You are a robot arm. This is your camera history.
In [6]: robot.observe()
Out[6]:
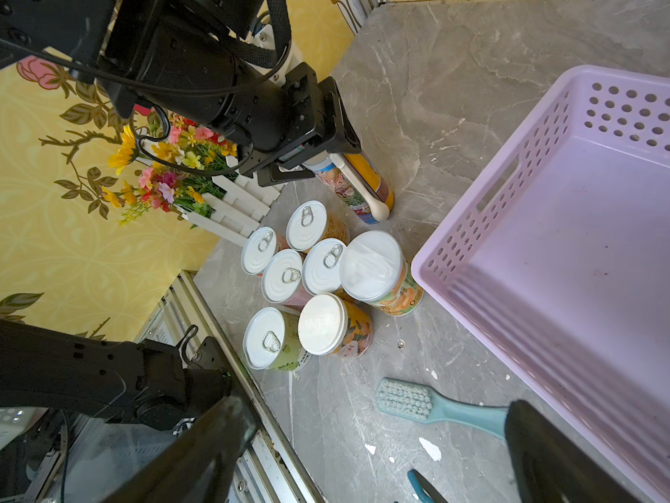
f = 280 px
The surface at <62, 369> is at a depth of 31 cm.
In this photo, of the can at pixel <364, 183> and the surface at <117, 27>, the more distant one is the can at pixel <364, 183>.
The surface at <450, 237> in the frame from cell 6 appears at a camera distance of 28 cm.
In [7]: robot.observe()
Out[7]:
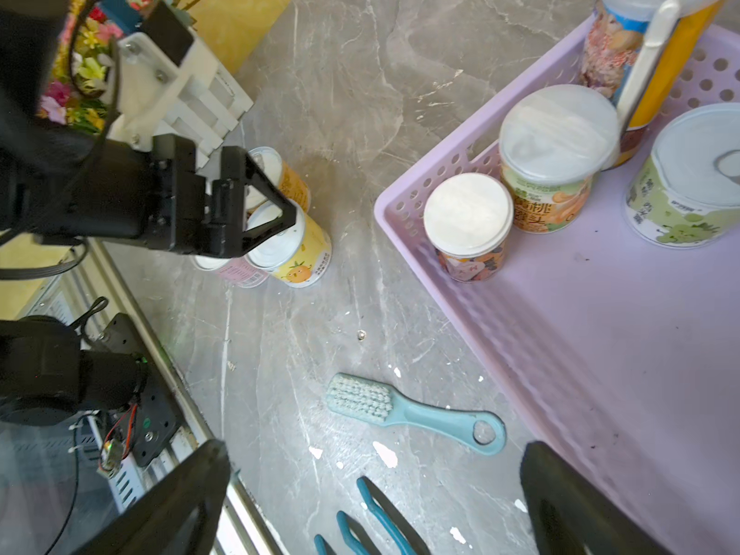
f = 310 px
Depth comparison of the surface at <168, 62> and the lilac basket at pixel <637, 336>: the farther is the lilac basket at pixel <637, 336>.
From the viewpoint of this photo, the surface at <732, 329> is 23 cm away.
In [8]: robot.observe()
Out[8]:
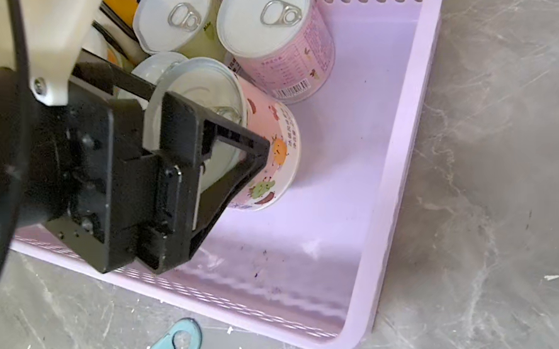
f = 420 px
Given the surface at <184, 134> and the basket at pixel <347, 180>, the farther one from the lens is the basket at pixel <347, 180>.
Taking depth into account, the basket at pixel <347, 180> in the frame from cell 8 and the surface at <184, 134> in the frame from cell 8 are 18 cm apart.
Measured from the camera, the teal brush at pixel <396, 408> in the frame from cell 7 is 29 cm away.
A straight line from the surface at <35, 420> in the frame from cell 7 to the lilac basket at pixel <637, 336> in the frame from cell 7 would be 52 cm long.
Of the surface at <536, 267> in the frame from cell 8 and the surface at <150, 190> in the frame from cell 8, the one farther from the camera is the surface at <536, 267> in the frame from cell 8.
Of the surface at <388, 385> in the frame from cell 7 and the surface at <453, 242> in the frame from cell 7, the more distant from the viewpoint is the surface at <388, 385> in the frame from cell 7.
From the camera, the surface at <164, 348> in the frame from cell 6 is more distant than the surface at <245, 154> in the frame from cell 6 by 12 cm.
